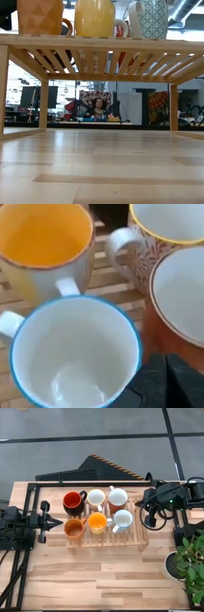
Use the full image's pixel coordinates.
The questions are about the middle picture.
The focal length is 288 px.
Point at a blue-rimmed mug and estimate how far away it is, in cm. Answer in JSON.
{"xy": [75, 354], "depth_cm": 25.9}
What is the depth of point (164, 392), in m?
0.074
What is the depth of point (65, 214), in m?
0.267
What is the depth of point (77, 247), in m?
0.278
